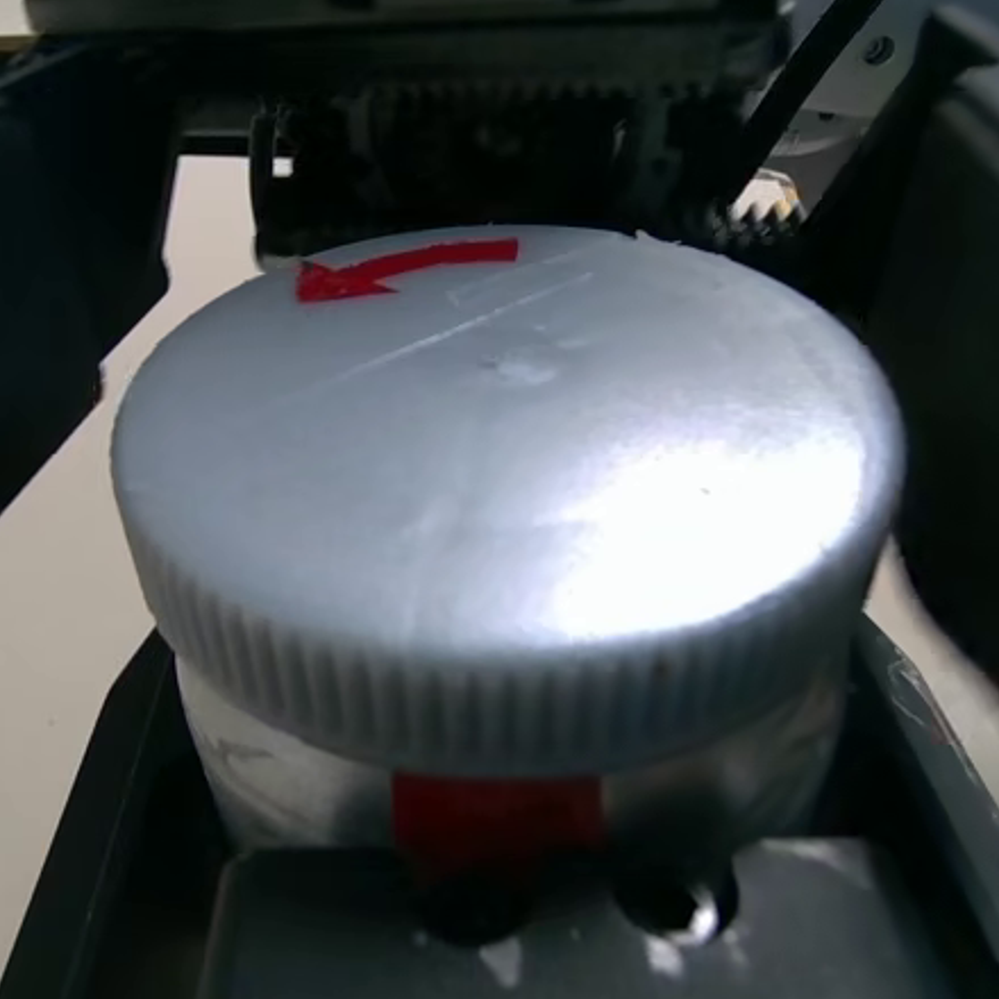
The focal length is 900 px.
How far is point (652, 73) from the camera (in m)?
0.090
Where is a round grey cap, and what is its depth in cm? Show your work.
Pixel: (546, 511)
Edges: (119, 501), (893, 501)
Size in the image = 893 - 119 = 774 px
True size ≈ 5.5 cm
Distance from the camera = focal length × true size / size in the image = 900 × 5.5 / 774 = 6.4 cm
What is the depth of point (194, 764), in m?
0.084
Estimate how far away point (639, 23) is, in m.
0.087
